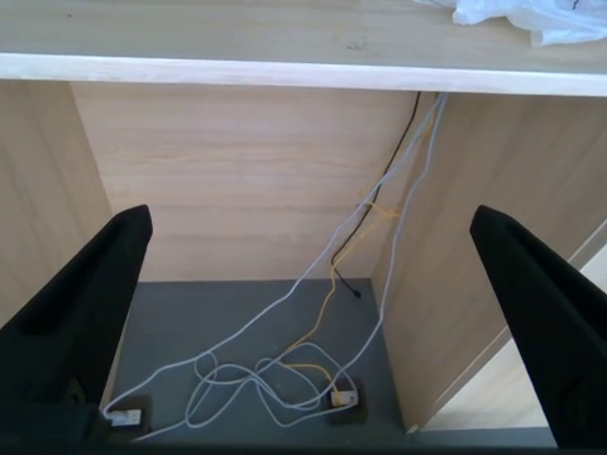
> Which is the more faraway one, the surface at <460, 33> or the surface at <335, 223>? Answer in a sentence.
Comparing how far the surface at <460, 33> and the surface at <335, 223> are from the camera, the farther is the surface at <335, 223>.
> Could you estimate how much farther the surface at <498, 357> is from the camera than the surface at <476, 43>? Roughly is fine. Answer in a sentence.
The distance from the camera to the surface at <498, 357> exceeds that to the surface at <476, 43> by 39 cm.
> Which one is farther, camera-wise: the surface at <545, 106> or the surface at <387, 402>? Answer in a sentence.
Of the surface at <545, 106> and the surface at <387, 402>, the one sitting further away is the surface at <387, 402>.
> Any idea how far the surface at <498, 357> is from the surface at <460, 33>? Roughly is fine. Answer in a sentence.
In the real scene, the surface at <498, 357> and the surface at <460, 33> are separated by 57 cm, point to point.
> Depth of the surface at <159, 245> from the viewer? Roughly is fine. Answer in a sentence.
Along the camera's viewing axis, the surface at <159, 245> is 119 cm out.
